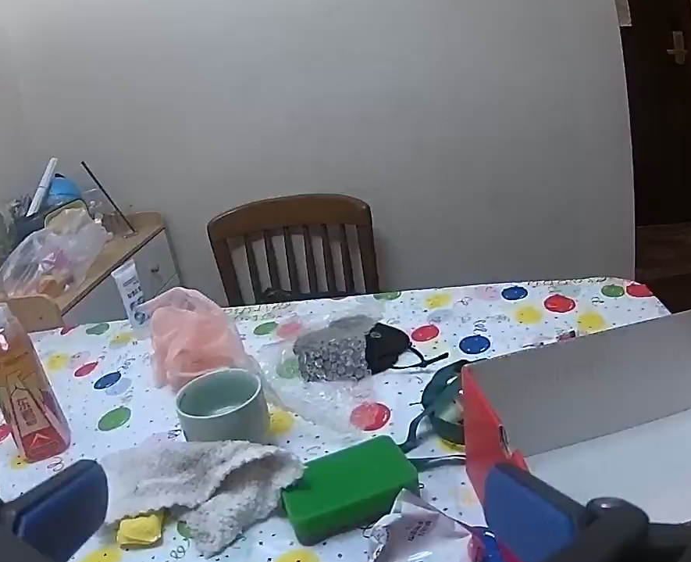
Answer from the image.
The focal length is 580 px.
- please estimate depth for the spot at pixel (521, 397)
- In this image, the depth of the spot at pixel (521, 397) is roughly 0.45 meters.
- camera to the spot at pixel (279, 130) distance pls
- The distance between the camera and the spot at pixel (279, 130) comes out to 1.41 meters.
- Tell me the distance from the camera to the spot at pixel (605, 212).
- From where the picture was taken, the spot at pixel (605, 212) is about 1.42 meters away.
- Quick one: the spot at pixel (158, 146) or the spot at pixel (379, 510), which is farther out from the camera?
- Between the spot at pixel (158, 146) and the spot at pixel (379, 510), the one that lies farther from the camera is the spot at pixel (158, 146).
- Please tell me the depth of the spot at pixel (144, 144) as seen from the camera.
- The spot at pixel (144, 144) lies at roughly 1.44 meters from the camera.
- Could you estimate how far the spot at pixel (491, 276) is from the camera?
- From the lens, the spot at pixel (491, 276) is about 1.50 meters away.
